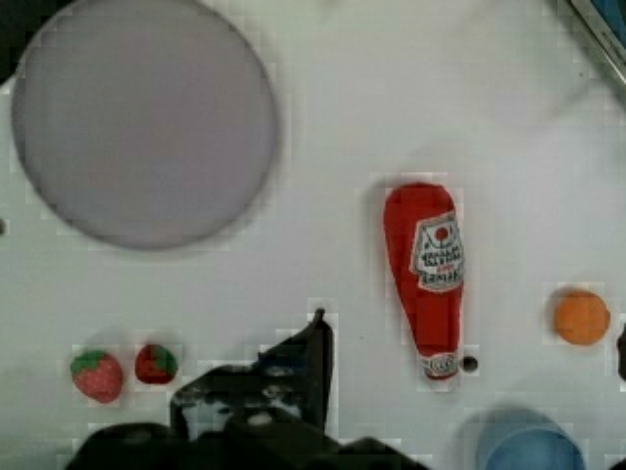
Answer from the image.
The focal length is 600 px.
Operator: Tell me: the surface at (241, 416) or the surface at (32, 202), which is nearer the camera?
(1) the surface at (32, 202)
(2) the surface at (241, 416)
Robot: (2)
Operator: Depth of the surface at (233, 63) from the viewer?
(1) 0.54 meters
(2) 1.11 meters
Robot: (1)
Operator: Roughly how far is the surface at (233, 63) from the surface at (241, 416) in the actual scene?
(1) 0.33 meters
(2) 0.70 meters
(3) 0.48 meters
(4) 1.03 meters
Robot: (3)
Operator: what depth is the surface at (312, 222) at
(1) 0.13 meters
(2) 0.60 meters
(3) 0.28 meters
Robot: (2)
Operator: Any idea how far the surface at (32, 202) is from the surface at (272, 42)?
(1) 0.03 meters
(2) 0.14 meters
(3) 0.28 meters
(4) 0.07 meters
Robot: (3)
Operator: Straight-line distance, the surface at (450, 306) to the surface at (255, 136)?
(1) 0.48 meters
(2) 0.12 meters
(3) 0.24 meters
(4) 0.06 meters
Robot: (3)
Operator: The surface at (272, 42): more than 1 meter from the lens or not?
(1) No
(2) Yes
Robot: (1)
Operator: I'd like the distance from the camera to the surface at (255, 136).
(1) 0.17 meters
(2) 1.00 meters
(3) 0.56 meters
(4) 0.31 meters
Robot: (3)
